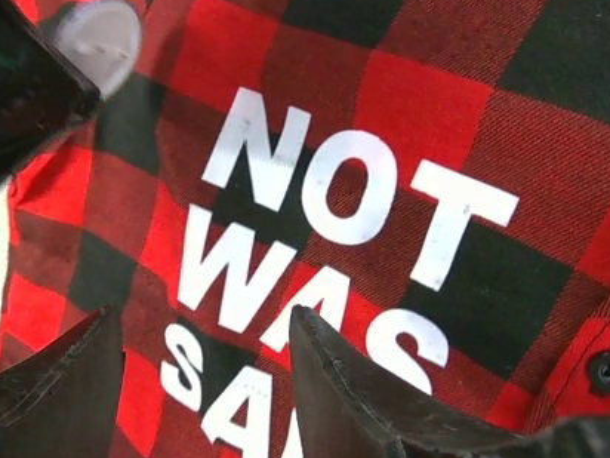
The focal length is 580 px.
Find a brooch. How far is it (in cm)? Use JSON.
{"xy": [102, 36], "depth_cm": 20.1}
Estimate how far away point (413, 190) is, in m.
0.179
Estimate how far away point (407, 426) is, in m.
0.074
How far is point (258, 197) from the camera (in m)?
0.212
